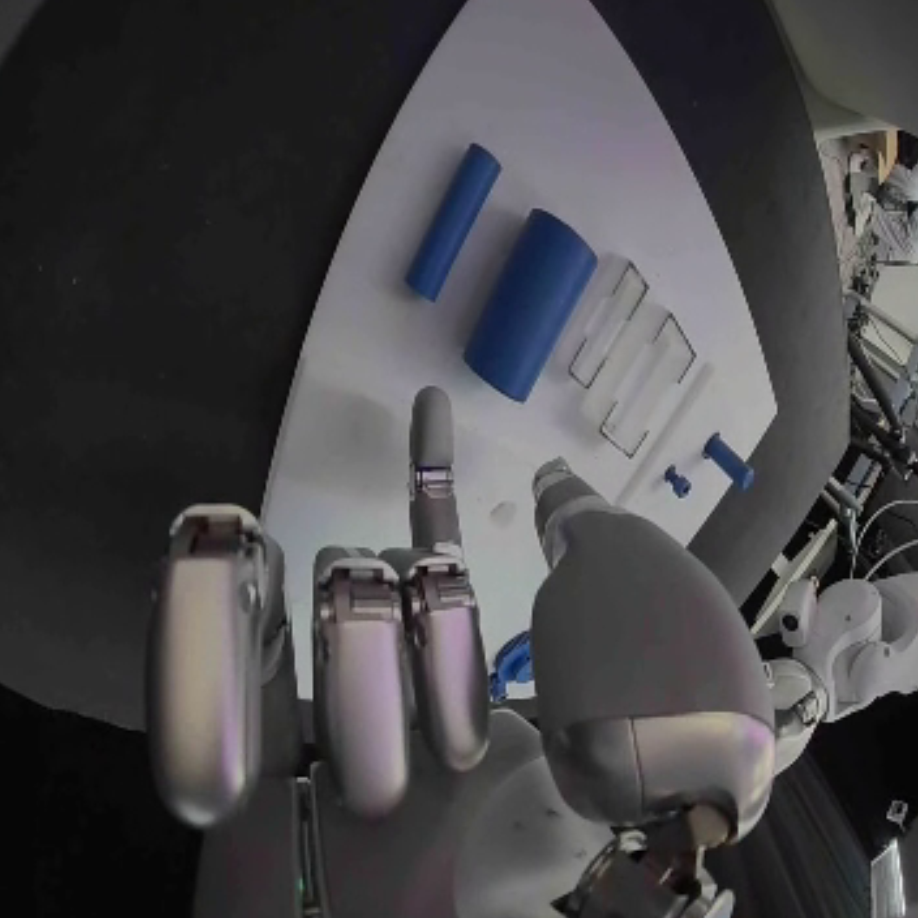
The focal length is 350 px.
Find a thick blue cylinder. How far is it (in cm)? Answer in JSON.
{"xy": [548, 267], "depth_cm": 12.1}
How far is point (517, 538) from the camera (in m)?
0.233
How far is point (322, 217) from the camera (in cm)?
10.8
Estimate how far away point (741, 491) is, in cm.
35.0
